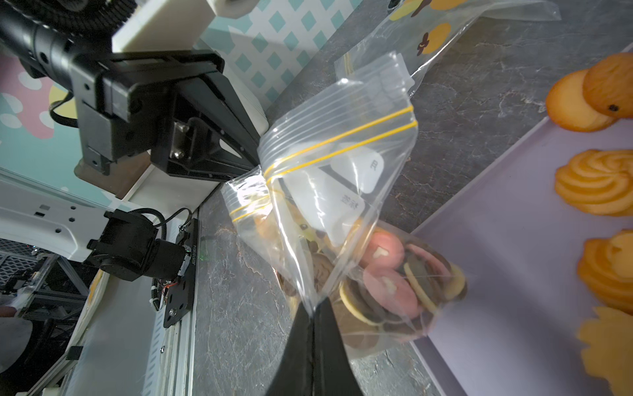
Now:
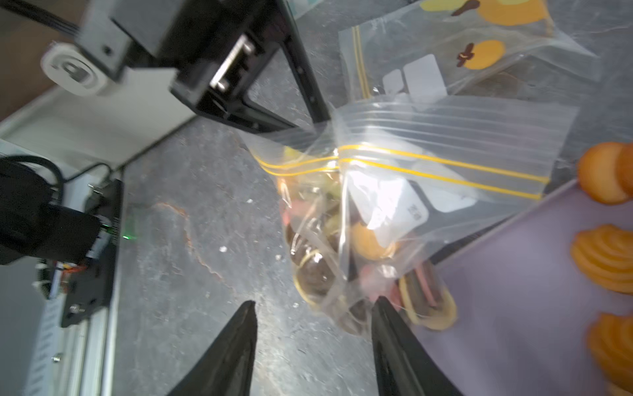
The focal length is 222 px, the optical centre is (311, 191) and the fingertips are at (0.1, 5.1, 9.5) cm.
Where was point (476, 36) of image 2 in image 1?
[430, 25]
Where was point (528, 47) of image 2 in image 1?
[469, 17]
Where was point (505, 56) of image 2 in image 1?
[452, 33]
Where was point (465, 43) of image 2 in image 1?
[422, 35]
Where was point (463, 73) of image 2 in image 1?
[422, 60]
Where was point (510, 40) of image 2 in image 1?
[455, 18]
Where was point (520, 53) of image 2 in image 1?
[463, 26]
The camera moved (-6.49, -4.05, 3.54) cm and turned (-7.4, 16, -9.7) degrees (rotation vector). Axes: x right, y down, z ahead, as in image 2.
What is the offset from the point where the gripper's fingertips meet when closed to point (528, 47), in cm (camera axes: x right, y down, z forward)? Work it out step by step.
Same point in image 1: (469, 17)
Lens distortion: small
Without the rotation = (469, 17) rotated by (7.4, -16, 9.7) degrees = (426, 24)
Parallax in x = 426 − 528 = -102 px
Pixels from centre = 426 − 311 = 115 px
Depth = (focal length × move right − pixels from centre × move ahead) ÷ parallax = (222 × (-6.49) − 115 × 3.54) ÷ (-102) = (-1440.78 − 407.1) ÷ (-102) = -1847.88 ÷ (-102) = 18.1 cm
Right of the camera ≈ 17.9 cm
Down from the camera ≈ -11.0 cm
From the fingertips = (right, down, depth) − fingertips = (17.9, -11.0, 18.1) − (0.1, 5.1, 9.5) = (17.8, -16.1, 8.6) cm
Between the fingers? no
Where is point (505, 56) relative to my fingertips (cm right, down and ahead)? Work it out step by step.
Same point in image 1: (452, 33)
Lens distortion: small
Without the rotation = (452, 33) rotated by (7.4, -16, 9.7) degrees = (409, 34)
Parallax in x = 409 − 505 = -96 px
Pixels from centre = 409 − 311 = 98 px
Depth = (focal length × move right − pixels from centre × move ahead) ÷ parallax = (222 × (-6.49) − 98 × 3.54) ÷ (-96) = (-1440.78 − 346.92) ÷ (-96) = -1787.7 ÷ (-96) = 18.6 cm
Right of the camera ≈ 16.4 cm
Down from the camera ≈ -10.6 cm
From the fingertips = (right, down, depth) − fingertips = (16.4, -10.6, 18.6) − (0.1, 5.1, 9.5) = (16.3, -15.7, 9.1) cm
Between the fingers? no
